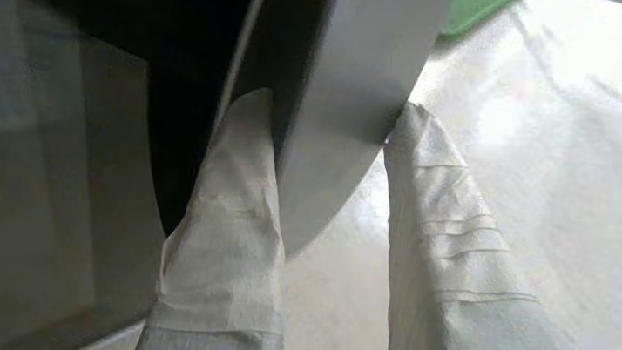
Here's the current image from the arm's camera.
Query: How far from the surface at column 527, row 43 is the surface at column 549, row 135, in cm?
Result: My estimate is 9.1 centimetres.
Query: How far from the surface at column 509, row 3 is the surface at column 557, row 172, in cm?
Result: My estimate is 16.9 centimetres.
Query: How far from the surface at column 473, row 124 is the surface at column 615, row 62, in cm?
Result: My estimate is 17.8 centimetres.
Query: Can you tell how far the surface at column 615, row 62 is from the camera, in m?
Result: Estimated at 0.484 metres.
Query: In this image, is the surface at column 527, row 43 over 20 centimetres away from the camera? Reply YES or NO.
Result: YES
